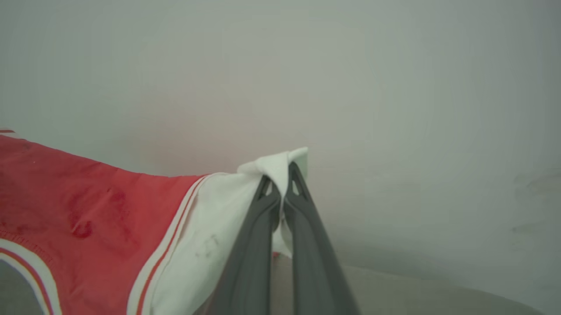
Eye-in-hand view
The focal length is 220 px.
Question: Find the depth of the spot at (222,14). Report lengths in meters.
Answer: Somewhere near 0.316 meters.

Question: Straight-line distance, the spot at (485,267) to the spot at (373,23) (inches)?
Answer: Roughly 19.4 inches in a straight line.

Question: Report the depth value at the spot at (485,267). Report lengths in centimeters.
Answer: It's about 39.4 centimeters away.

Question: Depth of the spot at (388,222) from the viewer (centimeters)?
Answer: It's 40.2 centimeters away.

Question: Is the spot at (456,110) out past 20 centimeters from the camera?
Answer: Yes.

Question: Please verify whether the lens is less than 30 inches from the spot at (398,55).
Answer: Yes.

